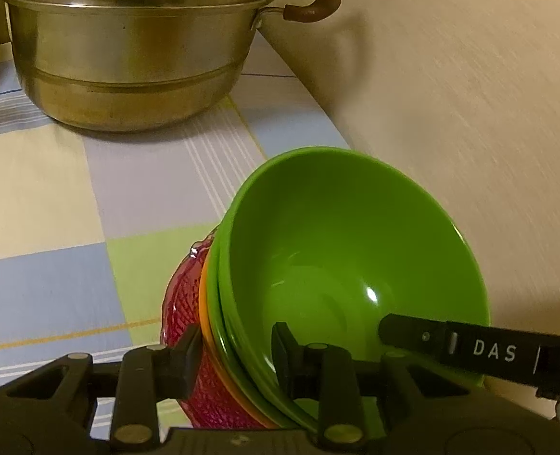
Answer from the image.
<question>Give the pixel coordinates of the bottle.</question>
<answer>no bottle in view</answer>
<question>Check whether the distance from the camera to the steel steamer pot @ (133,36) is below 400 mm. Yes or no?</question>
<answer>yes</answer>
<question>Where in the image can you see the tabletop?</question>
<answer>(8,228)</answer>
